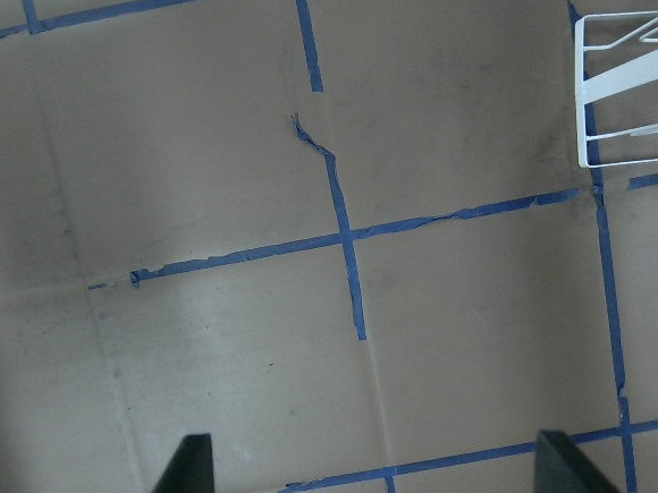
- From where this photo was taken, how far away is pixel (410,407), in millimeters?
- Roughly 512 millimeters
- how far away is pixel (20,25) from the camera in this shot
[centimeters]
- Roughly 47.6 centimeters
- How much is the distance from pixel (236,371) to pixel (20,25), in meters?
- Roughly 0.374 meters
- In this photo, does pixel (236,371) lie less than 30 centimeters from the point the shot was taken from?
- Nope
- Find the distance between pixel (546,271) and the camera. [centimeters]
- Roughly 49.5 centimeters
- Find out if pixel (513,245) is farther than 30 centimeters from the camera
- Yep
